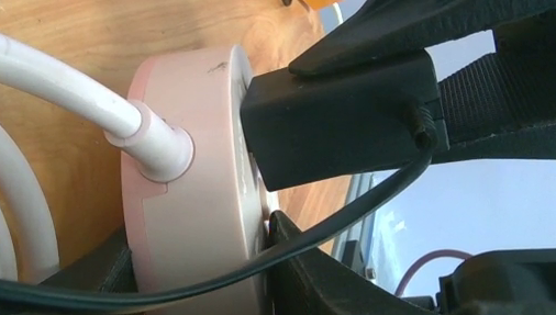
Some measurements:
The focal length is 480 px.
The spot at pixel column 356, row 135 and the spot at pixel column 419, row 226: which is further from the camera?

the spot at pixel column 419, row 226

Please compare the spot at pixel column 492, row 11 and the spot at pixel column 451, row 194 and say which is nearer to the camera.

the spot at pixel column 492, row 11

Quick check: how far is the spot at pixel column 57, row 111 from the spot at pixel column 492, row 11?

11.5 centimeters

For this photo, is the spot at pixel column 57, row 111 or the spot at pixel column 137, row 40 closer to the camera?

the spot at pixel column 57, row 111

